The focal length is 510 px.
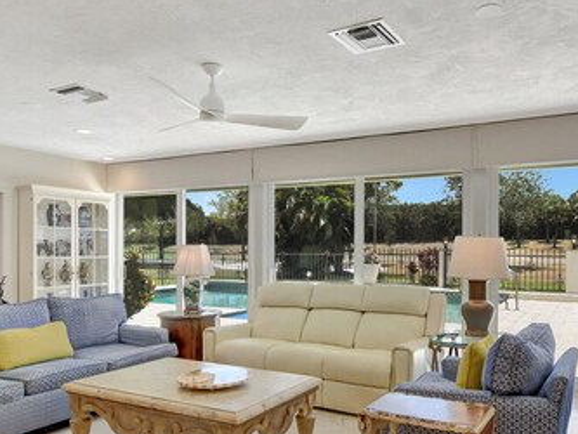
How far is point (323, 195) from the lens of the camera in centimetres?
575

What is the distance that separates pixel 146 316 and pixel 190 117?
337 centimetres

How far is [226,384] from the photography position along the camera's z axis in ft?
9.82

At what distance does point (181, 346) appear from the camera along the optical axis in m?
5.06

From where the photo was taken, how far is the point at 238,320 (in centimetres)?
641

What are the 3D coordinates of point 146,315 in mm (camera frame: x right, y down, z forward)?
(-1897, 1369, 7201)

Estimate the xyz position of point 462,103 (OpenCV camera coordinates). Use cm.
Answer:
(141, -91, 405)

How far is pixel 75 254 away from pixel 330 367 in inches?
161

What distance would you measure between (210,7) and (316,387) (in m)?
2.22

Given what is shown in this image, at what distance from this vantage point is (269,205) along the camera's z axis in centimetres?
607

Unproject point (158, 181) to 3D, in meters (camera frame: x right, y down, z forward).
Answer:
(-1.61, -0.42, 6.91)

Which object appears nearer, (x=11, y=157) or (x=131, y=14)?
(x=131, y=14)

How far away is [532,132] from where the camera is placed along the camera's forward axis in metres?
4.37

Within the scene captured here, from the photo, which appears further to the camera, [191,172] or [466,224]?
[191,172]

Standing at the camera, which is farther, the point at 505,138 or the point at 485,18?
the point at 505,138

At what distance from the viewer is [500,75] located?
3384 millimetres

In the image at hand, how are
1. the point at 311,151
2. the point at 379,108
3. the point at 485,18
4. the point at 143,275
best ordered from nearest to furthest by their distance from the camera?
the point at 485,18 < the point at 379,108 < the point at 311,151 < the point at 143,275

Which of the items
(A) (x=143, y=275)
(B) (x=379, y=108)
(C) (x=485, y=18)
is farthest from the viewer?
(A) (x=143, y=275)

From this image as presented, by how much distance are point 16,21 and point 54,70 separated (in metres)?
0.75

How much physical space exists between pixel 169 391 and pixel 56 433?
126 cm

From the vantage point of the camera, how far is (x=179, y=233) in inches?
271

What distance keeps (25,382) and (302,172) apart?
10.7 ft

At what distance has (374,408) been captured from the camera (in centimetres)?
211
